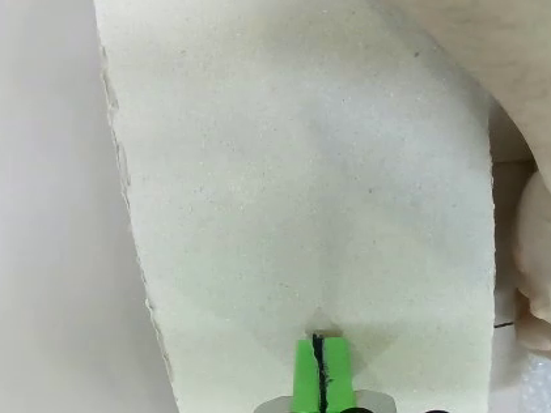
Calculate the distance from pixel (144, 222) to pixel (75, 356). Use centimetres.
18.8
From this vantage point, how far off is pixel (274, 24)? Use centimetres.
13.0
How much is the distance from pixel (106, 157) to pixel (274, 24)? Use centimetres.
15.3
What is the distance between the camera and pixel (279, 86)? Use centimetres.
13.4
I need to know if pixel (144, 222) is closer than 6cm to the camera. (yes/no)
no
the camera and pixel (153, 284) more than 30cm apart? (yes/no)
no
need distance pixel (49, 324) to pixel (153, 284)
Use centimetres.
17.6
